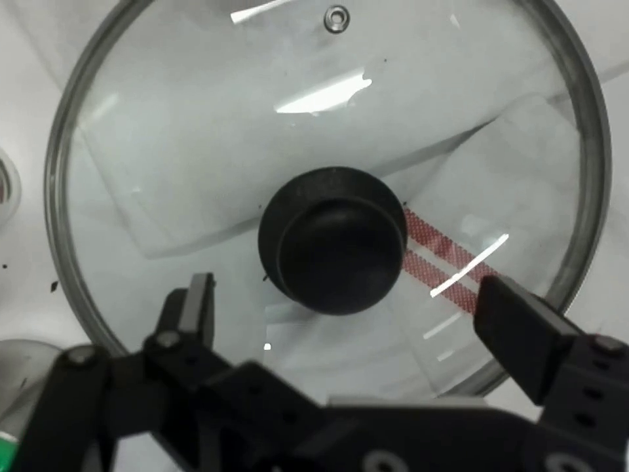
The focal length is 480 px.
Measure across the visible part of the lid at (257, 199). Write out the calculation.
Real size ≈ 25.7 cm
Edge pixels: (47, 199), (607, 199)
Size in the image = 607 - 47 = 560 px
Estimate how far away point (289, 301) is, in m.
0.242
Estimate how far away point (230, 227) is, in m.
0.232
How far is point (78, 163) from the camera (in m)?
0.222
